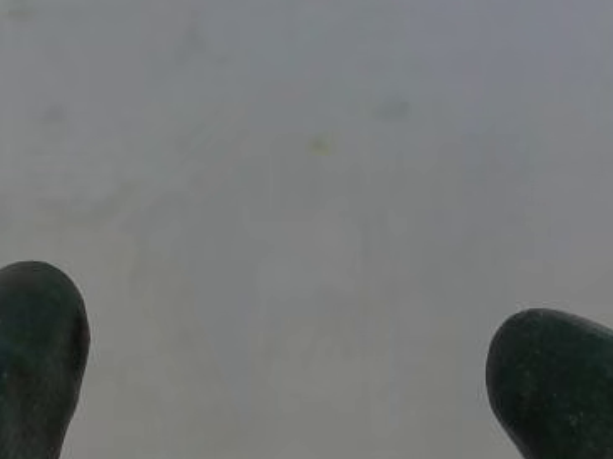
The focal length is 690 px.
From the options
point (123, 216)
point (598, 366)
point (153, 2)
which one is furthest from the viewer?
point (123, 216)

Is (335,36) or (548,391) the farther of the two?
(335,36)

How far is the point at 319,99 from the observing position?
60.1cm

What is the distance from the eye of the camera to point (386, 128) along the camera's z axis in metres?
0.63

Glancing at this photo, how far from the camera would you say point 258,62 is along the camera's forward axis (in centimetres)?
57.6

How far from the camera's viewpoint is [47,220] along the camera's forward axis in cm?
61.5

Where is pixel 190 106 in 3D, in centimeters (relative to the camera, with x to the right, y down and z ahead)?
(-10.1, -10.4, 58.5)

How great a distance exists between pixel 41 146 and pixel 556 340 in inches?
22.08

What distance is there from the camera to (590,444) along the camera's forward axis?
82 millimetres

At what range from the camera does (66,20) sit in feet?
1.76

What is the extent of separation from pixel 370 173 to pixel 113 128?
23.5 centimetres

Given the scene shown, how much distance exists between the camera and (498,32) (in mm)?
598

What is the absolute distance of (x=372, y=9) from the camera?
56.9 centimetres

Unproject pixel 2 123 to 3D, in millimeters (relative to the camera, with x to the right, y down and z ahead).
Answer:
(-258, -90, 567)

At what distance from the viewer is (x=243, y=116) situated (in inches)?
23.53

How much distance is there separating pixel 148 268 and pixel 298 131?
0.647ft

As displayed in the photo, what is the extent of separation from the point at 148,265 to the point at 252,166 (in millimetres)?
142

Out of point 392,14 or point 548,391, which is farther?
point 392,14

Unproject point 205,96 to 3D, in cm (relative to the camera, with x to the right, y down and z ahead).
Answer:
(-8.7, -11.2, 58.2)

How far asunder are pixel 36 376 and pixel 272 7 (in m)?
0.52

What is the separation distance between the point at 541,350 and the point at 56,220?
584 millimetres

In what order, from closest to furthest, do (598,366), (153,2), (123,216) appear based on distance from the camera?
(598,366), (153,2), (123,216)

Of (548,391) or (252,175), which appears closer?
(548,391)
